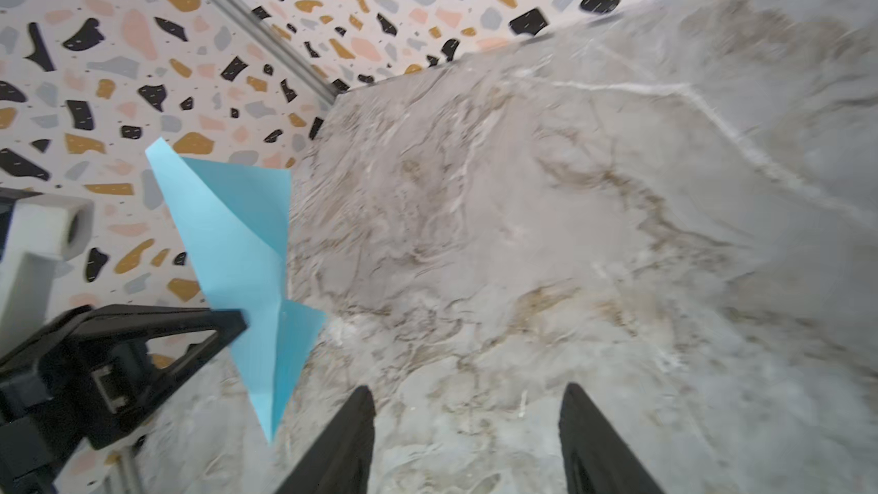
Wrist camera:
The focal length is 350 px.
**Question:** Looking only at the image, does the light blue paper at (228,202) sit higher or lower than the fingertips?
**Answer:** The light blue paper at (228,202) is higher in the image.

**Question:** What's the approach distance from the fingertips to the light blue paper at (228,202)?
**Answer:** The axial distance from the jaws to the light blue paper is 14.7 cm.

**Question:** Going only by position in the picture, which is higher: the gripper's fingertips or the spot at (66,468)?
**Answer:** In the picture, the gripper's fingertips appear higher than the spot at (66,468).

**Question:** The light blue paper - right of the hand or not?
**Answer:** nope

